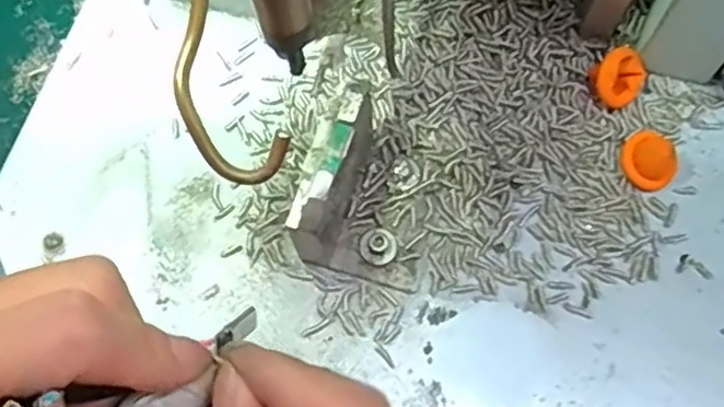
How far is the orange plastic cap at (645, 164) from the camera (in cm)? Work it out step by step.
Edges: (649, 129), (649, 192)
Real span ≈ 2.1 cm
Apparent span = 192 - 129 = 63 px
Focal length ≈ 710 px
Depth = focal length · real span / apparent span = 710 · 2.1 / 63 = 23.7 cm
